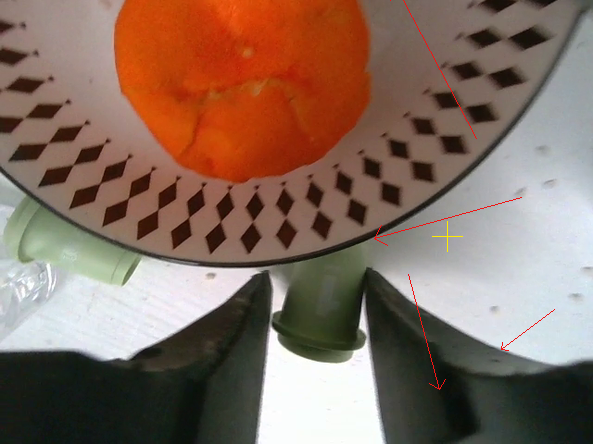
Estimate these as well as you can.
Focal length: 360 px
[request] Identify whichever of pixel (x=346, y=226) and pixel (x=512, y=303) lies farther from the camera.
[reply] pixel (x=512, y=303)
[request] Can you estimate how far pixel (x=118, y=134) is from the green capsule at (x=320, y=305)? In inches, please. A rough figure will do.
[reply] 4
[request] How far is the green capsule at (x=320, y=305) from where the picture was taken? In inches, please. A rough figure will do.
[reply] 5
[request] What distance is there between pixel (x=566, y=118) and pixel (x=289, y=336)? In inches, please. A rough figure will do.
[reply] 5
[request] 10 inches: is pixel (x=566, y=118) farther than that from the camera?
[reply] no
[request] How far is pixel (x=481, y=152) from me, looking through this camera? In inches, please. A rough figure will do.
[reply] 4
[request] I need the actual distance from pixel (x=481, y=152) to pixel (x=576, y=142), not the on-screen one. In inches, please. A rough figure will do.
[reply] 2
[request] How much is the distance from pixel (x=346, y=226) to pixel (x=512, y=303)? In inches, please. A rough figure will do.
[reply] 3
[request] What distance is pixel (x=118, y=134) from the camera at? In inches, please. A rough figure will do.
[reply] 5
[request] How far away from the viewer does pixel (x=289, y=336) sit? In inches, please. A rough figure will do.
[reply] 5
